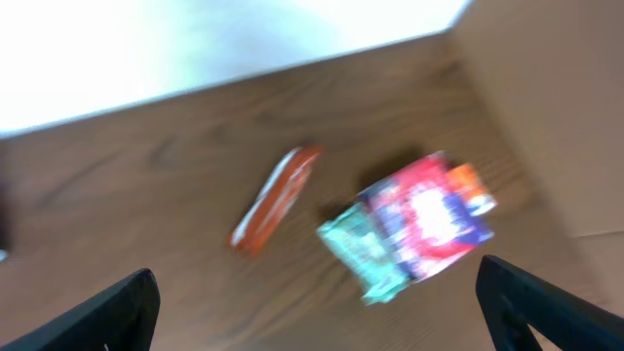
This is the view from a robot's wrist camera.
Which has the larger depth value, point 366,209 or point 332,82?
point 332,82
hey which is further back, point 123,81 or point 526,113
point 526,113
Depth estimate for point 565,112, please.
46.0 cm
Give me the range from the camera to point 144,163.
43.0 cm
Report the depth value at point 172,55.
39.1 cm
